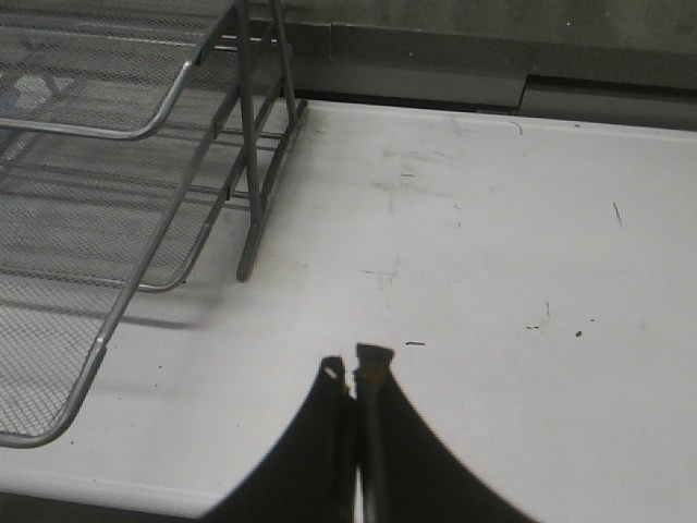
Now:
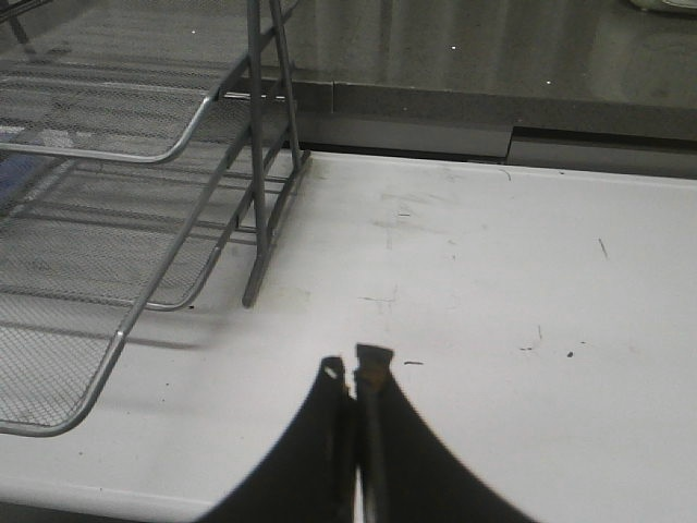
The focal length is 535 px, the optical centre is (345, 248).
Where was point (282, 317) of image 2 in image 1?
[279, 292]
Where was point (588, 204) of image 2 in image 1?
[604, 161]
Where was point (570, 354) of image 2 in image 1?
[578, 333]
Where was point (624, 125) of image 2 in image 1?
[648, 75]
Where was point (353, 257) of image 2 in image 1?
[353, 224]
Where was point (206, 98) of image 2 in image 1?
[187, 62]
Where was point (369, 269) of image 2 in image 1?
[370, 237]
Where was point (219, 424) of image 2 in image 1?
[214, 411]
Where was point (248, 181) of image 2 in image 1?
[241, 141]
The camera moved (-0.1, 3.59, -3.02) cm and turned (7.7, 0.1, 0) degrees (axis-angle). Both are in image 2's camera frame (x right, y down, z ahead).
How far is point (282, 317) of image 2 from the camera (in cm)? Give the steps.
Same point in image 1: (279, 292)
Lens distortion: small
Corrected for the turn = (279, 292) rotated by (-7.7, -0.1, 0) degrees = (277, 366)
Shift in y = 366 - 317 = 49 px
Pixels from centre = 366 - 248 = 118 px
Depth = (focal length * move down - pixels from centre * move ahead) / shift = (535 * 3.59 - 118 * (-3.02)) / 49 = (1920.65 - (-356.36)) / 49 = 2277.01 / 49 = 46.5 cm
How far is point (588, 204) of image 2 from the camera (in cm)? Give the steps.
Same point in image 1: (604, 161)
Lens distortion: small
Corrected for the turn = (604, 161) rotated by (-7.7, -0.1, 0) degrees = (600, 234)
Shift in y = 234 - 204 = 30 px
Pixels from centre = 234 - 248 = -14 px
Depth = (focal length * move down - pixels from centre * move ahead) / shift = (535 * 3.59 - (-14) * (-3.02)) / 30 = (1920.65 - 42.28) / 30 = 1878.37 / 30 = 62.6 cm
